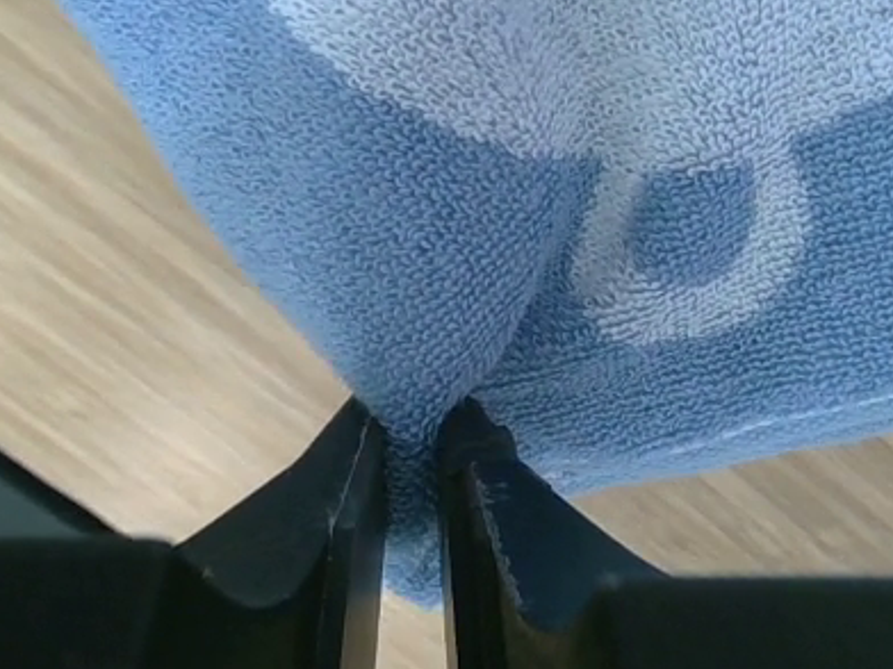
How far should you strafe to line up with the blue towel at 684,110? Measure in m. 0.041 meters right.
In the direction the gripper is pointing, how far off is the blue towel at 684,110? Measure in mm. About 26 millimeters.
